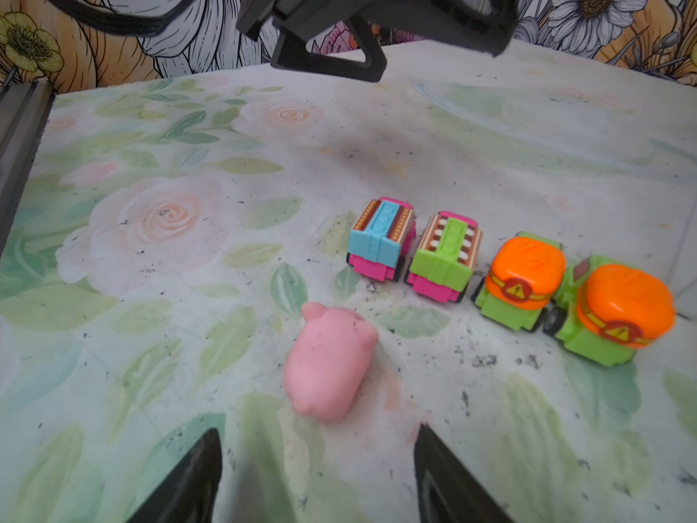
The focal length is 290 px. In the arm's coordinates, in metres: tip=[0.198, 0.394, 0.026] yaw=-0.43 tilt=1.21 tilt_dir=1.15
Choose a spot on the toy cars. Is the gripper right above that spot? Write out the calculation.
Toy cars: at (525, 276)
Going straight down, the gripper lands at: (315, 461)
Gap right in the picture ≈ 0.086 m
Gap up in the picture ≈ 0.054 m
Picture right, in the arm's axes = (cos(yaw), sin(yaw)) = (cos(-0.43), sin(-0.43)) = (0.909, -0.417)
Picture up, in the arm's axes = (-sin(yaw), cos(yaw)) = (0.417, 0.909)
Move = gap right × picture right + gap up × picture up = 0.086 × (0.909, -0.417) + 0.054 × (0.417, 0.909) = (0.101, 0.013) m
Target = tip + move = (0.198, 0.394) + (0.101, 0.013) = (0.299, 0.407) m
Length of the move = √(0.101² + 0.013²) = 0.102 m
Lined up (within 0.02 m)? 0.102 ≥ 0.02, so no
